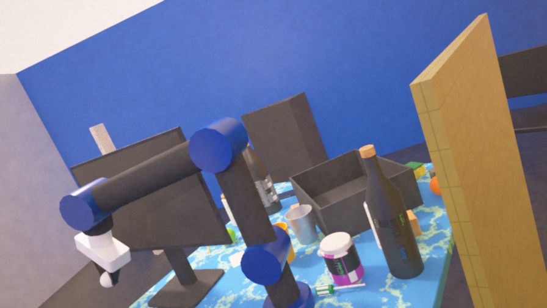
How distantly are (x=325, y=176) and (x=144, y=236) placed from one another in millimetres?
704

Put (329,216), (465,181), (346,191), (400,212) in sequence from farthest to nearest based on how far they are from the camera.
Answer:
(346,191), (329,216), (400,212), (465,181)

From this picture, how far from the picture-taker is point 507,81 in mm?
2264

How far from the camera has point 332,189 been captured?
1.342 metres

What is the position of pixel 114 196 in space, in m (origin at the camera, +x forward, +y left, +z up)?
(0.719, 0.347, -0.093)

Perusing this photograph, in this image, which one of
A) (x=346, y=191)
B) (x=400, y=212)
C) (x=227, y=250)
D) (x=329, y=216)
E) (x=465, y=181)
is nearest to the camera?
(x=465, y=181)

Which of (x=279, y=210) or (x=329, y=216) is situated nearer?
(x=329, y=216)

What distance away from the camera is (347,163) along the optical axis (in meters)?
1.341

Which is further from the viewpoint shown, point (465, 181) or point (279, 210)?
point (279, 210)

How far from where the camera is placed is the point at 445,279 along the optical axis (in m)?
0.707

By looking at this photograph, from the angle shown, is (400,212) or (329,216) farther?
(329,216)

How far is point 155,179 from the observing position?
690mm

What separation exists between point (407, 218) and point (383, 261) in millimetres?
164

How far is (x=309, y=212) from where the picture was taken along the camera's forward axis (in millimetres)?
991

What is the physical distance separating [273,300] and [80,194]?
19.11 inches

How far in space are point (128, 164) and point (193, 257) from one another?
0.490 meters

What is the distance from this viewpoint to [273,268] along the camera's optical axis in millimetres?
681

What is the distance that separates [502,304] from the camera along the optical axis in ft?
1.338

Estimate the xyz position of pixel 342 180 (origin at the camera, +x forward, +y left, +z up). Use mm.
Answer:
(1349, -284, -109)

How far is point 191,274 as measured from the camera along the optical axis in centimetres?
103.0

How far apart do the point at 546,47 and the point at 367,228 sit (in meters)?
1.974

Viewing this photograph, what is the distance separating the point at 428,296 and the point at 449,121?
0.461 meters

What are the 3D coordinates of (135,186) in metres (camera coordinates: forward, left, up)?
(0.702, 0.293, -0.068)
